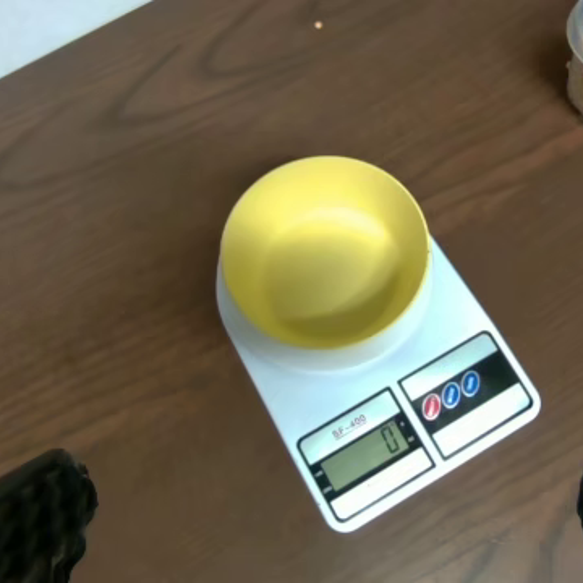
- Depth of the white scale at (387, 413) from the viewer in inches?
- approximately 12.8 inches
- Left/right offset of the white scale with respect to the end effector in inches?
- right 1.3 inches
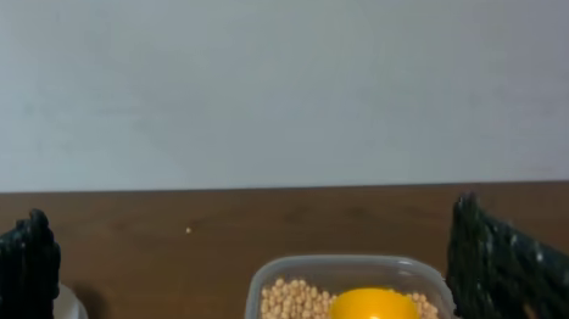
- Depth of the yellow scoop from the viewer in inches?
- approximately 12.2 inches
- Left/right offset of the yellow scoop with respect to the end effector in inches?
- right 3.9 inches
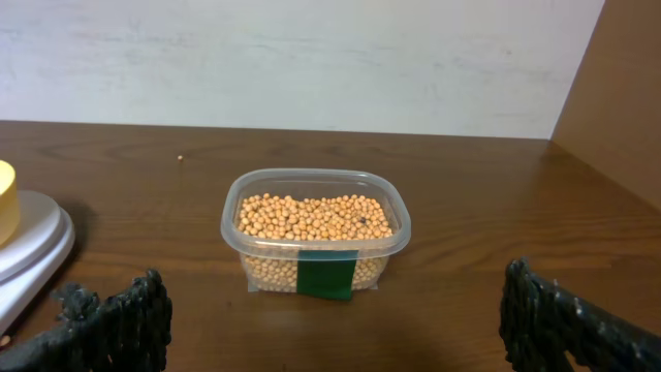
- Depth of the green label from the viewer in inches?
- approximately 10.6 inches
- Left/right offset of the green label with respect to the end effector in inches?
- left 0.1 inches
